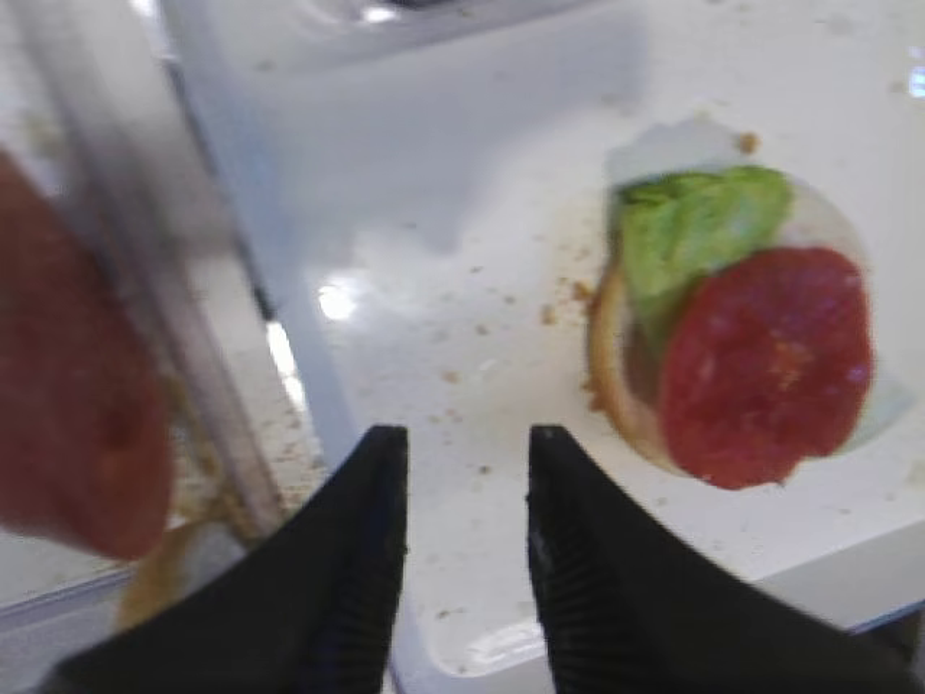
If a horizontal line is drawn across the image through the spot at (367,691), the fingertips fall above it.
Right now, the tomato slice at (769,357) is 11 cm from the gripper tips.
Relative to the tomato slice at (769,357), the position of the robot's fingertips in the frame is lower.
